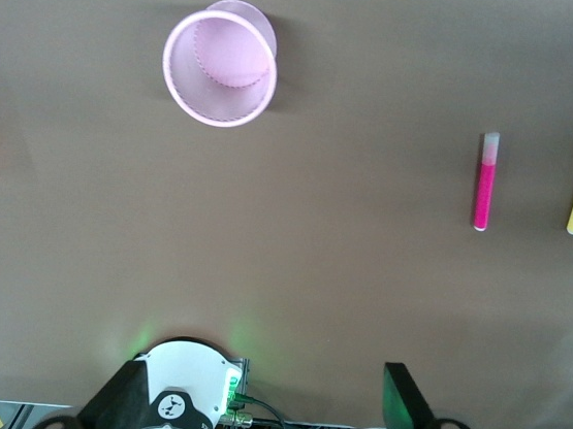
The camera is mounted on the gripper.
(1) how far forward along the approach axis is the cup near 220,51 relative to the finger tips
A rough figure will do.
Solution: approx. 10 in
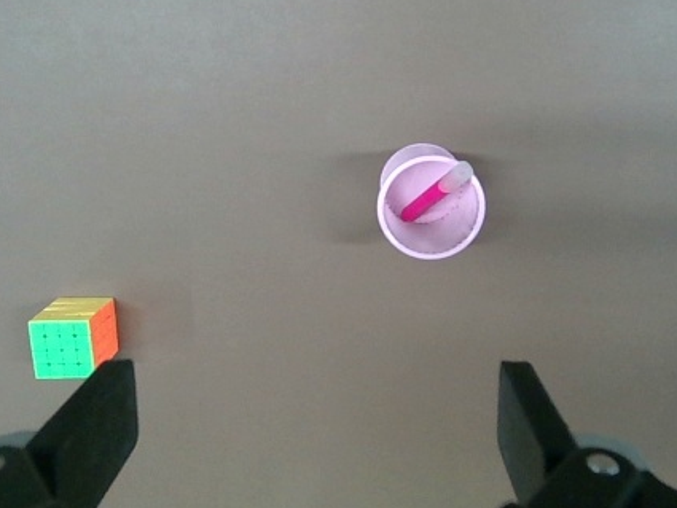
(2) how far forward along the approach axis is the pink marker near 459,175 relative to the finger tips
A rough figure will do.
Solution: approx. 14 in
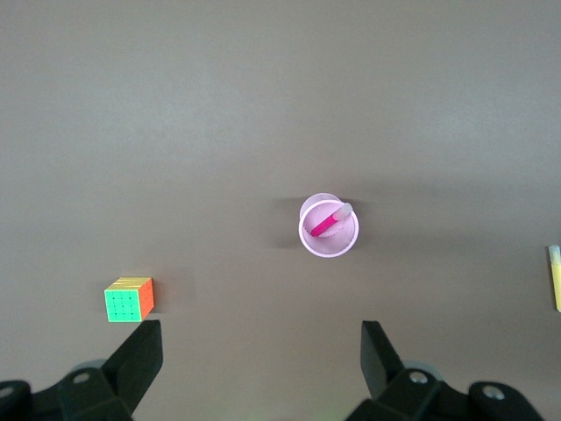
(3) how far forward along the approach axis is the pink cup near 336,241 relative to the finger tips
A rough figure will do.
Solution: approx. 16 in
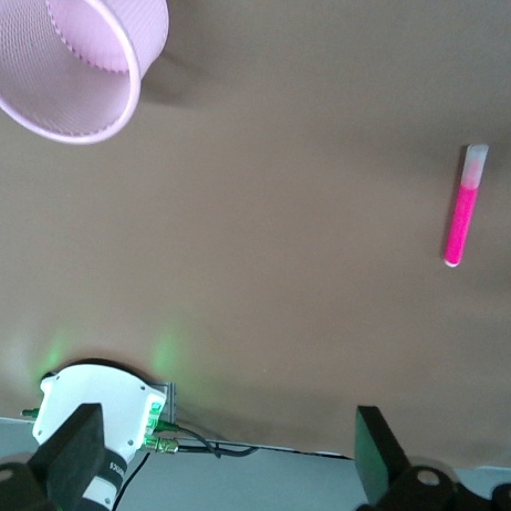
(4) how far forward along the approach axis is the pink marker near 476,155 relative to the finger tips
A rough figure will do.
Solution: approx. 8 in
